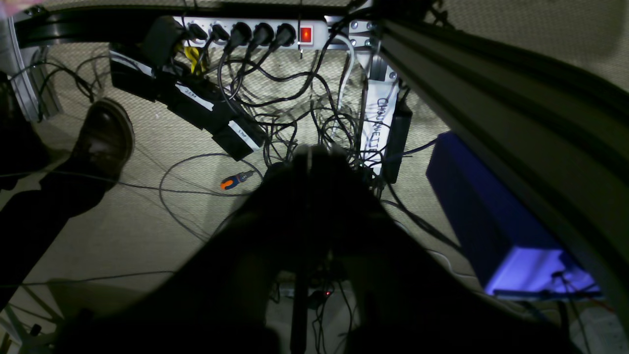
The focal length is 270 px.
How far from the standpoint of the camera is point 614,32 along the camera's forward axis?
0.337 meters

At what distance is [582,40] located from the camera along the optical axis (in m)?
0.346

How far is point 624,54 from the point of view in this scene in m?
0.351

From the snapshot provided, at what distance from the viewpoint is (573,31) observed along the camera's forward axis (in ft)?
1.119

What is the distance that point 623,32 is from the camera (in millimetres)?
336
